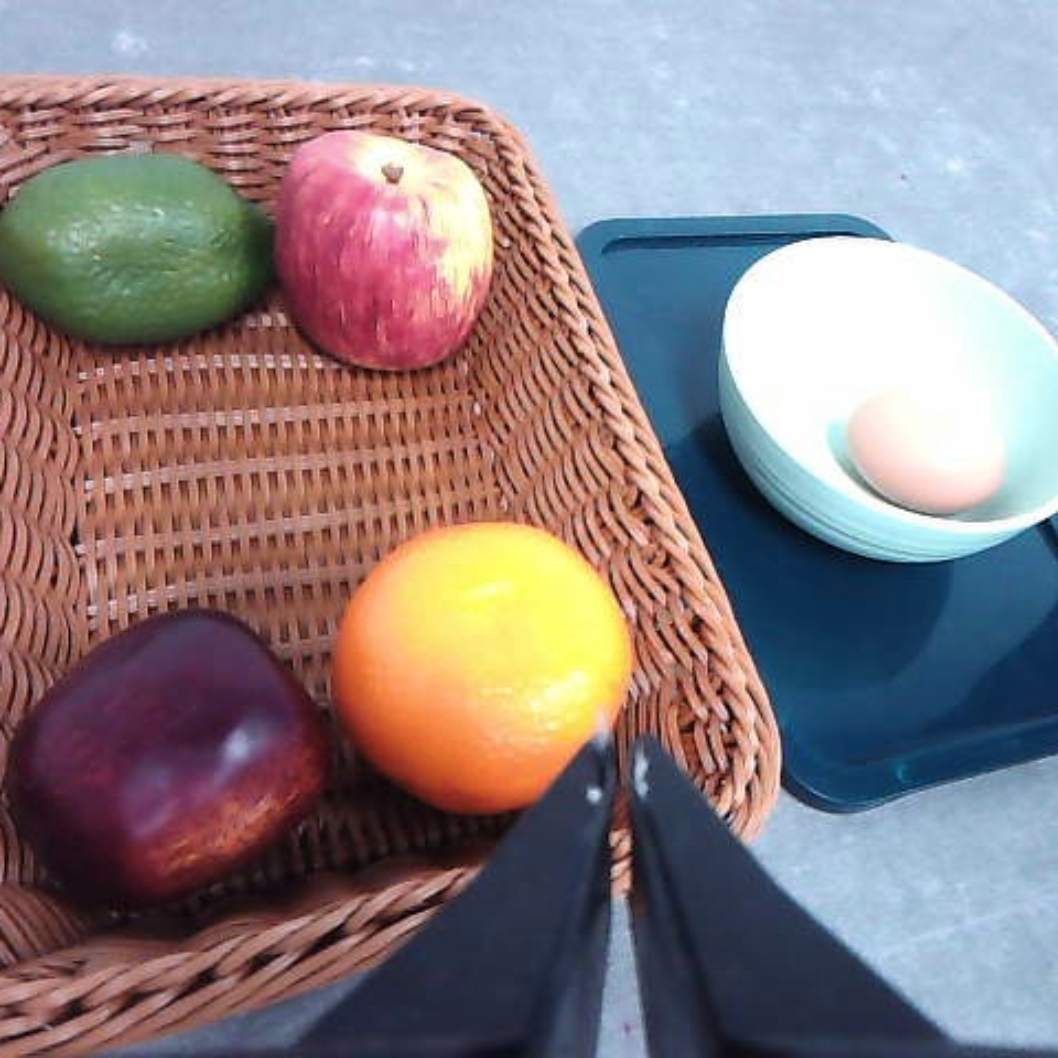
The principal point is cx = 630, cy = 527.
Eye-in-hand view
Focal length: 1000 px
Input: Measured from the camera, what are the coordinates of the apple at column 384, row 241 along x right, y down, z forward? Please use millimetres.
Output: (-75, -88, 307)
